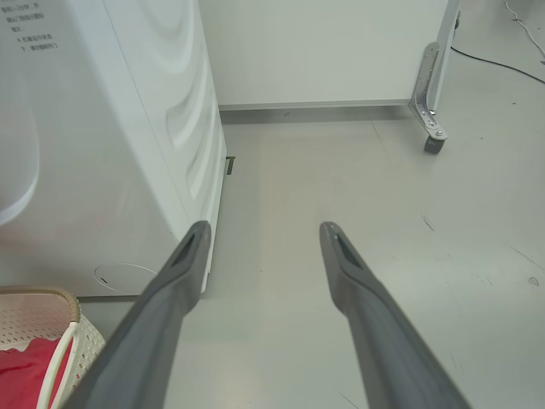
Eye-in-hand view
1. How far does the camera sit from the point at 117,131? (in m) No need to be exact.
0.23 metres
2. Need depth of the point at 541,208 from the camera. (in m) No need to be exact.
0.61 metres
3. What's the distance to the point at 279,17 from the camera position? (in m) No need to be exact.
0.65 metres
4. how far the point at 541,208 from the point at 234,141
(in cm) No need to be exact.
74 centimetres
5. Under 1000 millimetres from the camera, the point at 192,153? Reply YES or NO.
YES
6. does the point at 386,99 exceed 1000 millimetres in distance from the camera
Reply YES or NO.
NO
